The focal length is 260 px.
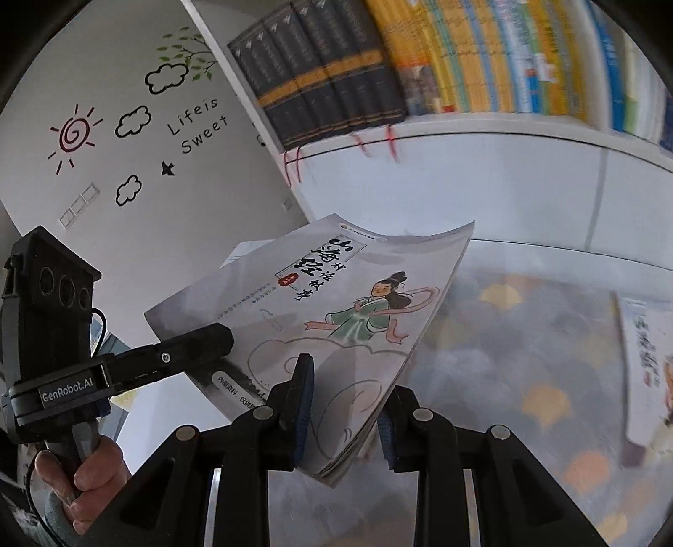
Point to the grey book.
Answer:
(337, 303)

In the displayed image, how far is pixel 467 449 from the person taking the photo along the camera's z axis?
6.3 centimetres

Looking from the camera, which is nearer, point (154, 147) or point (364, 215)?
point (364, 215)

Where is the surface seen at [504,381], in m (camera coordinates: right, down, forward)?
(0.195, 0.101, 0.248)

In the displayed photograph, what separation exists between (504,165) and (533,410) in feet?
1.067

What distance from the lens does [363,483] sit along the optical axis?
0.233m

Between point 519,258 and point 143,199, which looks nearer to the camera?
point 519,258

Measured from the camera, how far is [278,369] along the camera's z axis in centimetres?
13.7

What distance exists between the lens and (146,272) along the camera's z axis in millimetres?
1097

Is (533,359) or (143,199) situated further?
(143,199)

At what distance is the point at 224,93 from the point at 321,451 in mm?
2050

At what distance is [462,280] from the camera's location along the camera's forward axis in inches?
14.34

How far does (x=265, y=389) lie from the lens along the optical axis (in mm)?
126

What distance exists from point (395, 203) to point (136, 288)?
1.318 m

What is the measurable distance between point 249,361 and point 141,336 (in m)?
1.390

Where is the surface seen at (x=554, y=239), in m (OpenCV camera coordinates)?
(0.368, -0.097, 0.323)

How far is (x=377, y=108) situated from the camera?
1.033 ft

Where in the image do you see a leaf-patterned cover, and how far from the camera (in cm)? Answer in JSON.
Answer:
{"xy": [526, 337], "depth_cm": 26.9}

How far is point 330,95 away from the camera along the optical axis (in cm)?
31.8
